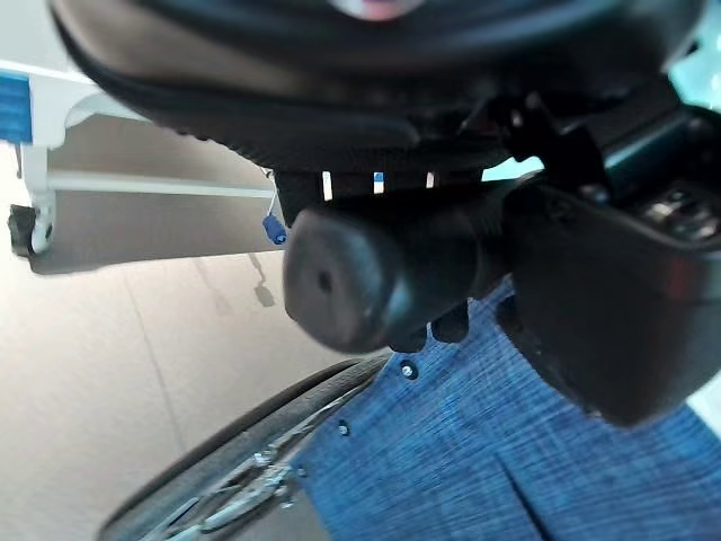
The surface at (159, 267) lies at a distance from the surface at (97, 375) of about 34 cm.
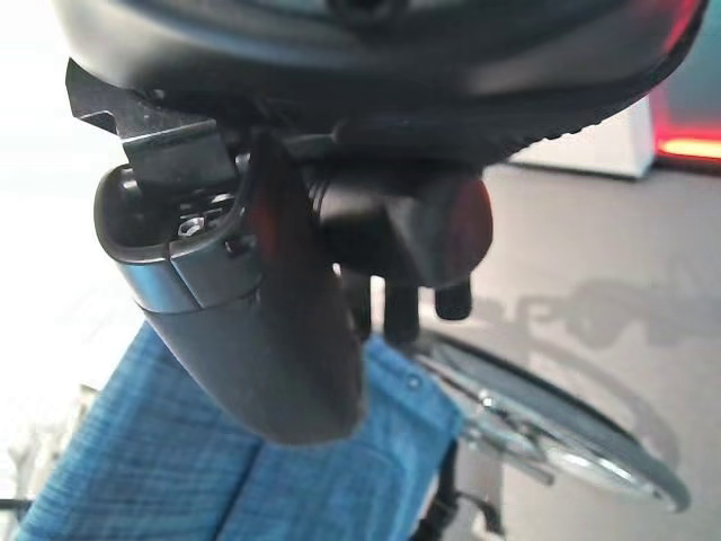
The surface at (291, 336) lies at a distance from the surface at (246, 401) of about 2 cm.
